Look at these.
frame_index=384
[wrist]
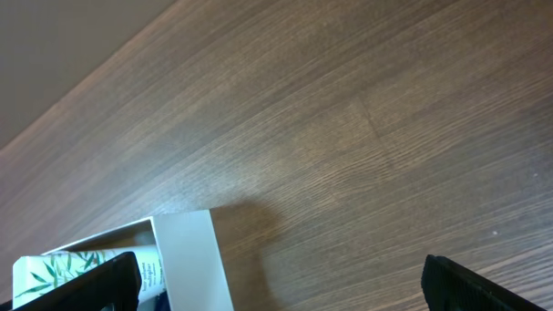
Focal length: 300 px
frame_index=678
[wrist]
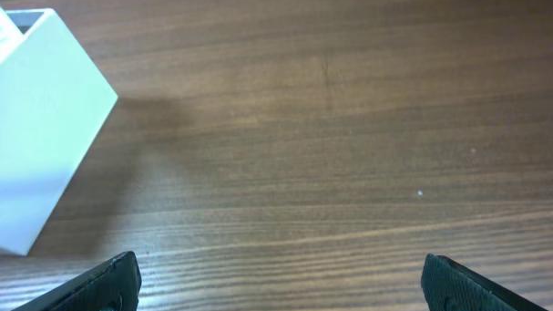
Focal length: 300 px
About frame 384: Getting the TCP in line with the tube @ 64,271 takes 0.176m left and 0.103m down.
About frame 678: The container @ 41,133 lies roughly 0.263m from the fingertips.
